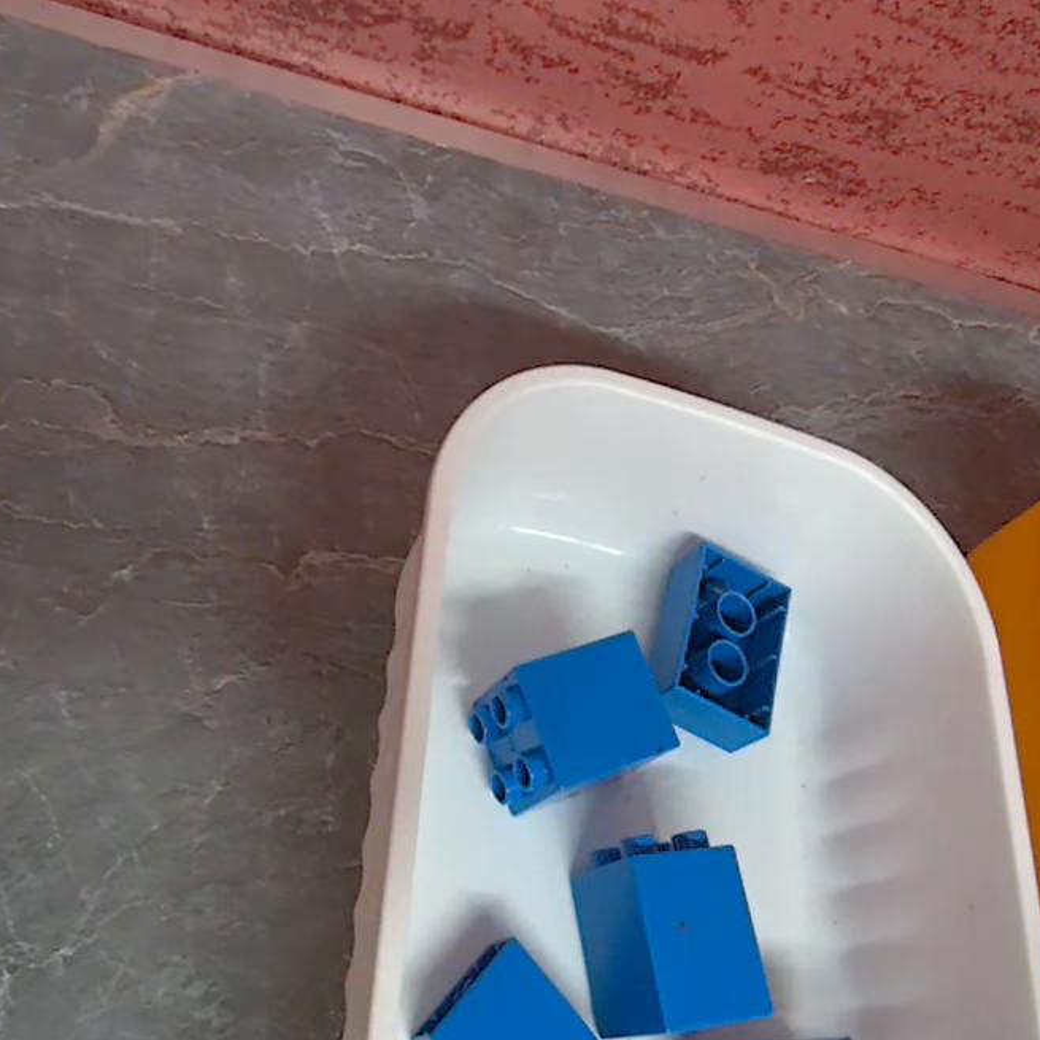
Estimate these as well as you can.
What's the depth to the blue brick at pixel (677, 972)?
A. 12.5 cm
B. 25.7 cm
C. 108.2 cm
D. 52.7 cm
B
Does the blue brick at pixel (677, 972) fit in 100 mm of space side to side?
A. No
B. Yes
B
